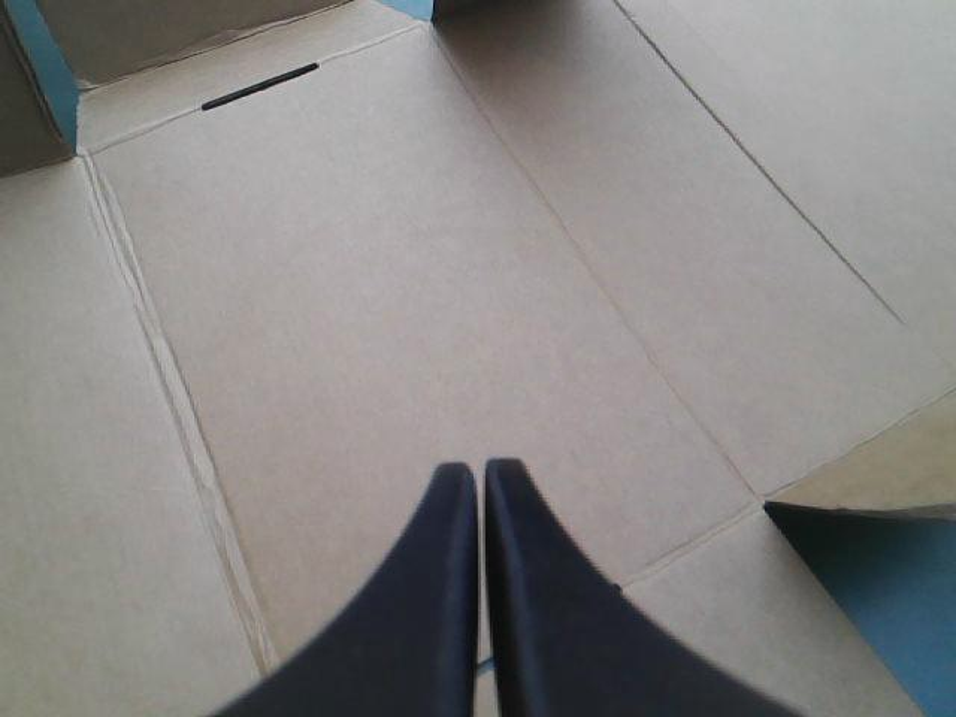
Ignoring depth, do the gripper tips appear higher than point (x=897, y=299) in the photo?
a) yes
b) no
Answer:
b
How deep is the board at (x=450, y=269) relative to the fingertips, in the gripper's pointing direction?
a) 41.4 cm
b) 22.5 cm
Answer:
b
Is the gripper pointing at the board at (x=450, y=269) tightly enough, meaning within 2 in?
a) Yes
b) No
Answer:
a
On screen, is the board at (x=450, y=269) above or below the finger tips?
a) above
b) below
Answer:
a
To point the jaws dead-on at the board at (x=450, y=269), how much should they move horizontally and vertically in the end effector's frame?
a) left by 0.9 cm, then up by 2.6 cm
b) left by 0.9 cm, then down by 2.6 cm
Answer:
b
